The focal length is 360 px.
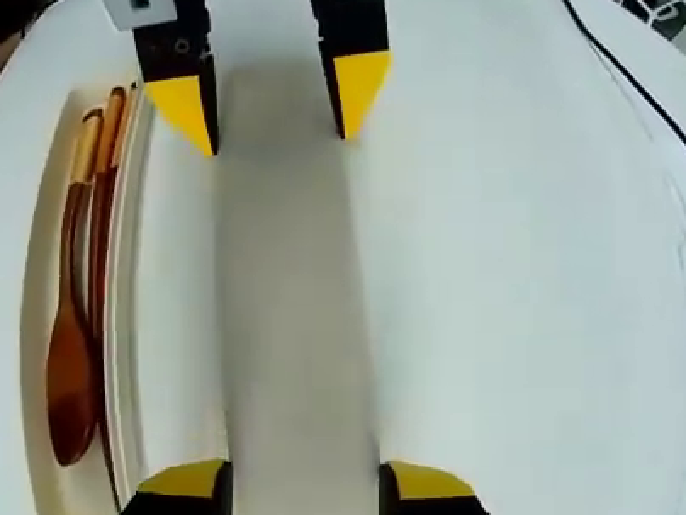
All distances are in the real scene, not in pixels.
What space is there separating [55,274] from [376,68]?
0.557ft

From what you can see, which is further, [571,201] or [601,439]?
[571,201]

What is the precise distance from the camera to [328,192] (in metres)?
0.152

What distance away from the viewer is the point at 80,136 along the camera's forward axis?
0.498 ft

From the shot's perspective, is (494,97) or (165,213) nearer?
(165,213)

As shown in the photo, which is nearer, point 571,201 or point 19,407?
point 19,407

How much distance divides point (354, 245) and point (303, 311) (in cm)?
3.4

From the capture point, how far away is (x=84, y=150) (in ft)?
0.489

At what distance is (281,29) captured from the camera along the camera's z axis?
0.200m

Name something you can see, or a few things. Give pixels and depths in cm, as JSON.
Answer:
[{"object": "open case", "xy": [50, 492], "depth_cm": 9.2}]

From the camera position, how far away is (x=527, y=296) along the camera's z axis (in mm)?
157

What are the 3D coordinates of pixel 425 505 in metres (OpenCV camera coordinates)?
(0.022, 0.059, 0.070)

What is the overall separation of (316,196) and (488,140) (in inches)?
4.22

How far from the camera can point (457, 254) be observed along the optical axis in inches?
6.26

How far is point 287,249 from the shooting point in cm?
14.2

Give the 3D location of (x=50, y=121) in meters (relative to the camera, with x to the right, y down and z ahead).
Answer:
(-0.189, -0.100, 0.166)

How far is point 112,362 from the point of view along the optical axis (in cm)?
12.7

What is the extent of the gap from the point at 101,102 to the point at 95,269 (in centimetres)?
10.6
